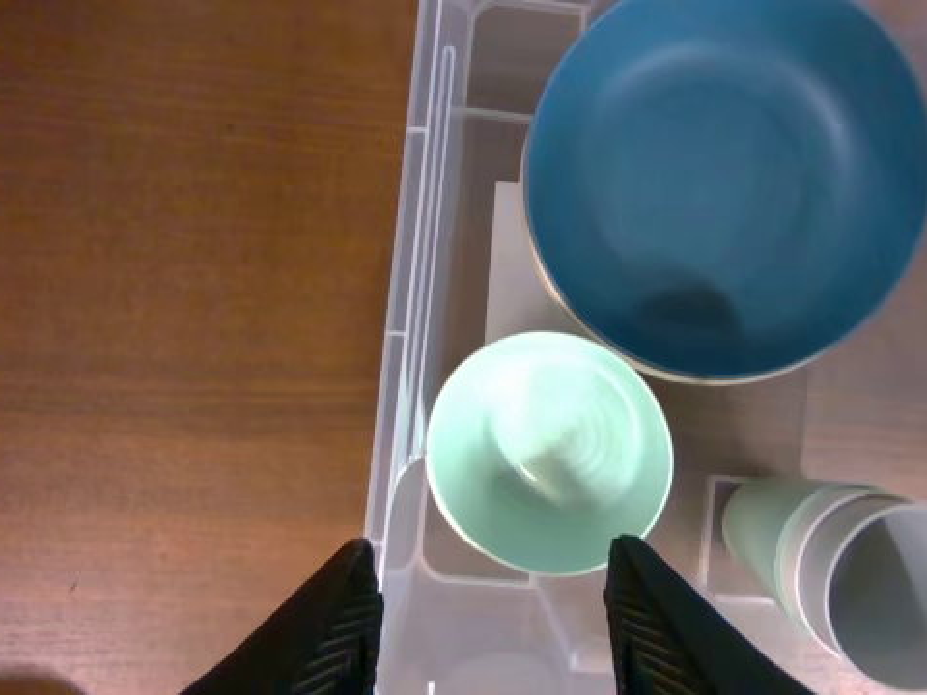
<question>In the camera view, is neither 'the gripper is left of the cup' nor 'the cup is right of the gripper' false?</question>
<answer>Yes</answer>
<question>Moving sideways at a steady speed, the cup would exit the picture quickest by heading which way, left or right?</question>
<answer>Right</answer>
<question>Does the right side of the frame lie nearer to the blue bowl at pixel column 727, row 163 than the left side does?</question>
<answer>Yes</answer>
